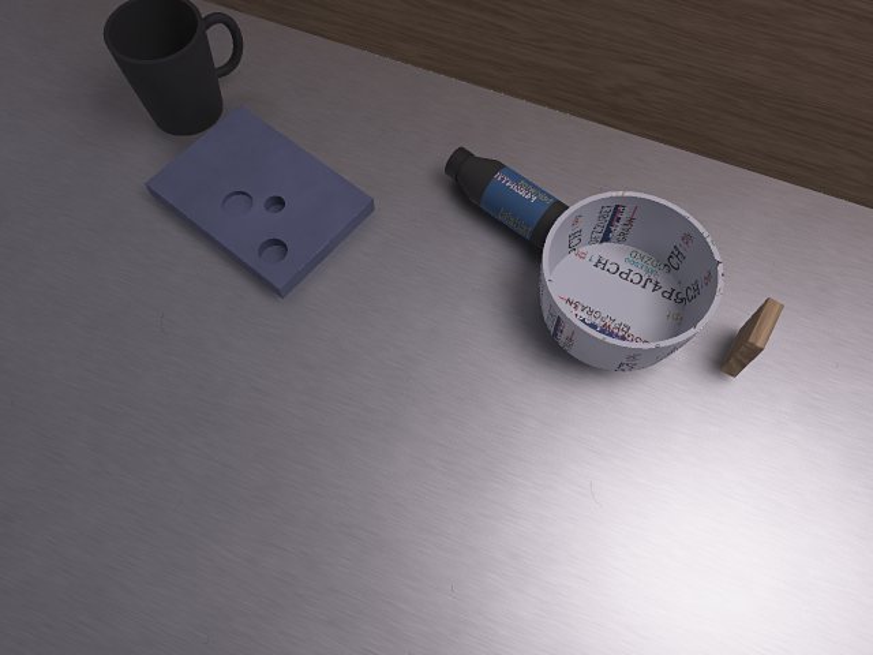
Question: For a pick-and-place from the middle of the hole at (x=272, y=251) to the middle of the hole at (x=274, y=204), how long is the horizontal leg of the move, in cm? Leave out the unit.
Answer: 5.0

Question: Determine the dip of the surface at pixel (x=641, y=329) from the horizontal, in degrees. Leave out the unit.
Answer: 0

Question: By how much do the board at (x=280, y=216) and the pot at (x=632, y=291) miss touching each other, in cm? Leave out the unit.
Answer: 16.9

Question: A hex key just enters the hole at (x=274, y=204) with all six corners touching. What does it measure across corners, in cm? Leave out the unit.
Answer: 2.0

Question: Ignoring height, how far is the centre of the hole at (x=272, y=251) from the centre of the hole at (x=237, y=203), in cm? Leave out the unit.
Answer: 6.3

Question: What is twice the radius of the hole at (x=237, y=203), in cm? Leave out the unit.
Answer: 2.9

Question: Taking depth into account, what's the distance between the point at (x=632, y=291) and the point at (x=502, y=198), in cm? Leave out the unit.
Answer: 14.4

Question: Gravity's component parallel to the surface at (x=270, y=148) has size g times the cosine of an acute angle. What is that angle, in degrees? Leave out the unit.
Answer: 90

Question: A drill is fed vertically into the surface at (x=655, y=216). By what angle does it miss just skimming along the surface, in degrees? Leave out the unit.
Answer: 4

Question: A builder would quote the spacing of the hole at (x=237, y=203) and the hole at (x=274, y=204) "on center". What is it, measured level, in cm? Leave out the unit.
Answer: 3.5

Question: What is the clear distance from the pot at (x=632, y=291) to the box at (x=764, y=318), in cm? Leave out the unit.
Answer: 3.2

